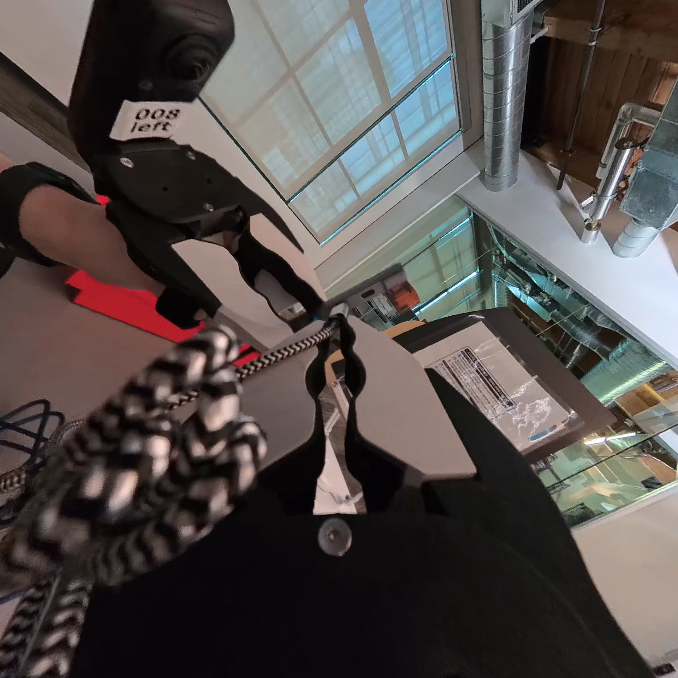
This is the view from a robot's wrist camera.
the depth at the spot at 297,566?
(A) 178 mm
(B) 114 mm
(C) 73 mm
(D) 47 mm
D
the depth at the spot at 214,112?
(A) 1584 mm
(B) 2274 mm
B
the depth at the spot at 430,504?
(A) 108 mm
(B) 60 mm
B
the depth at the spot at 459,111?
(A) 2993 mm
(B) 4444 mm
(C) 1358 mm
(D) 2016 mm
A
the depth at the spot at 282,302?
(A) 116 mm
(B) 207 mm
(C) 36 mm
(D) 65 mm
B
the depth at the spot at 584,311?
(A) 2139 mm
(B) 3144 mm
B
